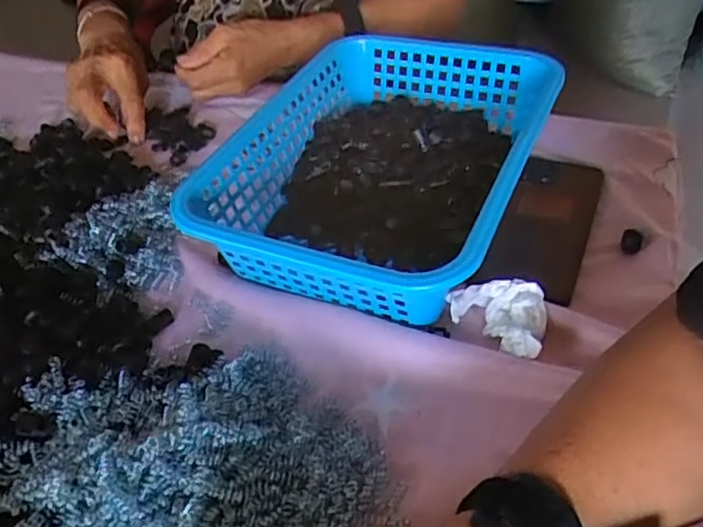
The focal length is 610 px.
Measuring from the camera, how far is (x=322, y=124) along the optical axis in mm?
553

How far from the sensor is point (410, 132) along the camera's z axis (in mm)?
512

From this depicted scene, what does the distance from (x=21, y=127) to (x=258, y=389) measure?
49.9cm

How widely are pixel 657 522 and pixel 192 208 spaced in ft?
1.07

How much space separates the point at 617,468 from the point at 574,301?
0.537 ft

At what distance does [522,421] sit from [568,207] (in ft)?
0.68

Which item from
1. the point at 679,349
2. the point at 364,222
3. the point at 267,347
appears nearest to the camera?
the point at 679,349

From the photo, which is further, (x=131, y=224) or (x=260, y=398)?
(x=131, y=224)

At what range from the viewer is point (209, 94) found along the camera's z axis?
646 millimetres

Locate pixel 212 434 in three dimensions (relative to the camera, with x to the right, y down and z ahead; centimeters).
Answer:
(-7.8, 9.6, 34.4)

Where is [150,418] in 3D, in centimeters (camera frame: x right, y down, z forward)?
(-12.1, 9.4, 36.9)

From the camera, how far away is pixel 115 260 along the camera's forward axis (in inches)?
18.93

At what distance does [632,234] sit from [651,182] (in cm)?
8.2

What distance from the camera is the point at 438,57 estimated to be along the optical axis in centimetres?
56.7

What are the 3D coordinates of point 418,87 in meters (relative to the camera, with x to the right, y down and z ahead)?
(0.065, -0.170, 0.590)

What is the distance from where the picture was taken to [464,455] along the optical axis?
1.164ft

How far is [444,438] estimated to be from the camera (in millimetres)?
364

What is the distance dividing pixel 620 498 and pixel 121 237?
39.8cm

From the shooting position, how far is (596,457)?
28.4 cm

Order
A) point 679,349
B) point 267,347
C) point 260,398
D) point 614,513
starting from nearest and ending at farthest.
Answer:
point 614,513 < point 679,349 < point 260,398 < point 267,347

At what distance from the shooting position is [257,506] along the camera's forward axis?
1.062 ft

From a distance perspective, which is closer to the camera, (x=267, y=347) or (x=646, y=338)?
(x=646, y=338)
